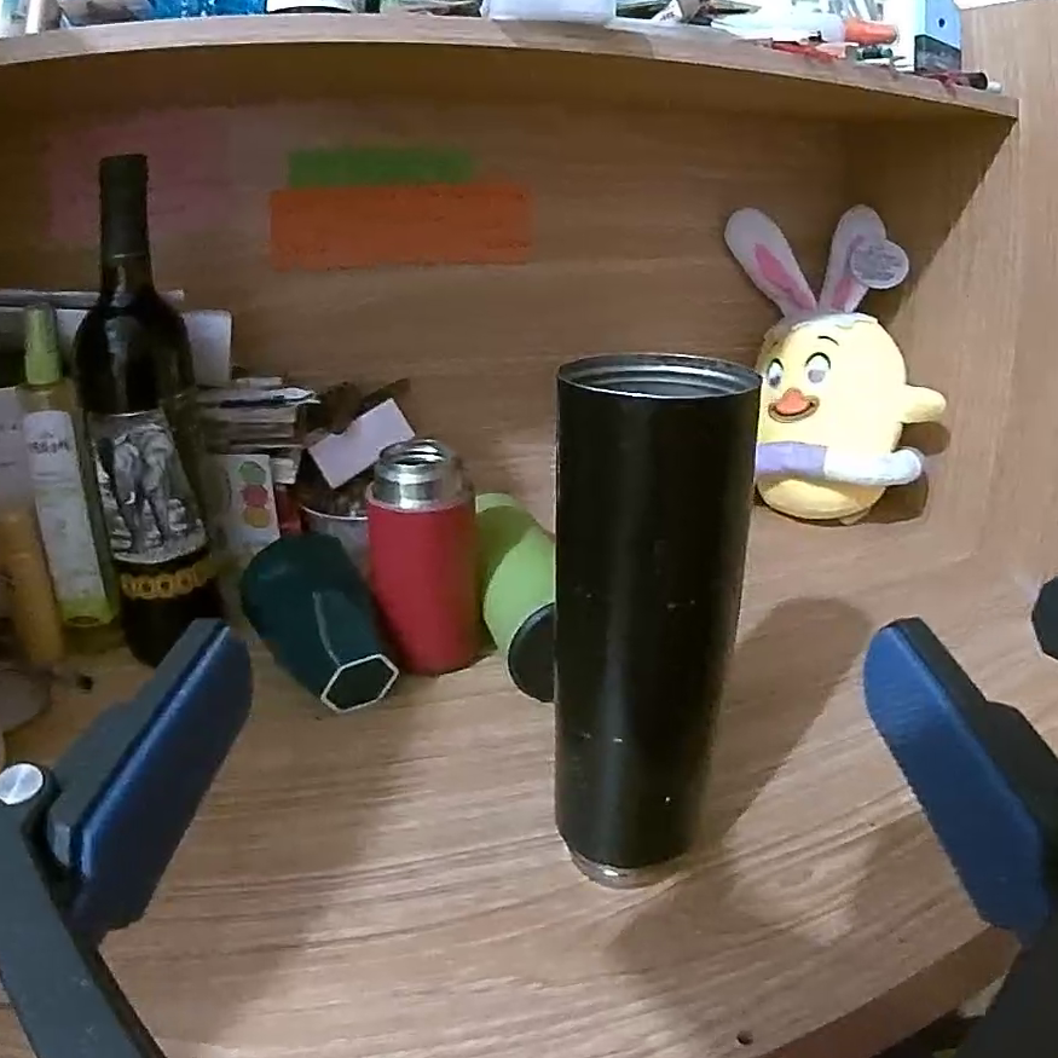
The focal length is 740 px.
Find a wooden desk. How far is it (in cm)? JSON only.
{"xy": [440, 989], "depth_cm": 21.3}
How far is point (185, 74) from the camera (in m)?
0.361
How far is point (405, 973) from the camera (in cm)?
21.9
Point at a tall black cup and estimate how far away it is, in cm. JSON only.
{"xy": [642, 620], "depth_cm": 21.1}
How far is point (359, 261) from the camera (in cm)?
56.9
